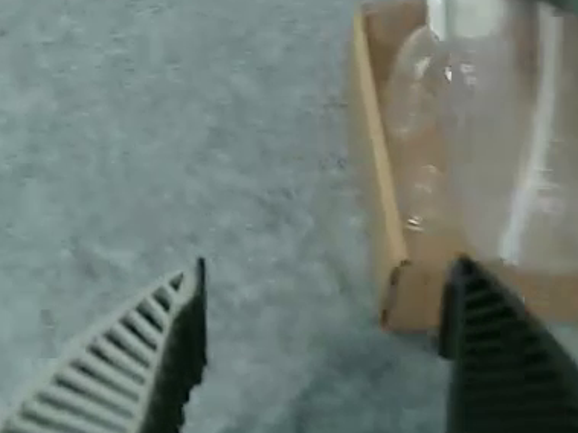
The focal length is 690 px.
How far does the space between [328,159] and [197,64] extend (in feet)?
0.30

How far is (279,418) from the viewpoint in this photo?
0.808 ft

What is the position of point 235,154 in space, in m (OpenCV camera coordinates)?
(-0.024, -0.028, 0.311)

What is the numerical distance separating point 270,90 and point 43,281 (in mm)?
137

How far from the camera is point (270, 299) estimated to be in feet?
0.89

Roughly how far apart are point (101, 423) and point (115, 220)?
211mm

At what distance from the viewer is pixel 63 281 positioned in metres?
0.28

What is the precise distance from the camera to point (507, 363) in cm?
10.1

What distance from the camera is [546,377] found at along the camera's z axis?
0.323 ft

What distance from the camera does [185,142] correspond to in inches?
12.46

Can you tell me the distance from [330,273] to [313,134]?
2.88 inches

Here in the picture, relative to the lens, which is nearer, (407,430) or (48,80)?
(407,430)

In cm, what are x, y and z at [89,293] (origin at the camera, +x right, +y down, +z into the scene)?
(-7.9, 3.0, 27.4)

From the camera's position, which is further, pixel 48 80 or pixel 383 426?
pixel 48 80

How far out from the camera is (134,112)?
329 mm

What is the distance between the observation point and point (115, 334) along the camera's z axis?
0.344ft

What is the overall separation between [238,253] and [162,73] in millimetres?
115

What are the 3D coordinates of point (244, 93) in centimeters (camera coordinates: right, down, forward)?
(-2.2, -6.0, 33.3)

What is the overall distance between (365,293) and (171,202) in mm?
92

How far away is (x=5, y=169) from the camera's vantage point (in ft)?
1.02
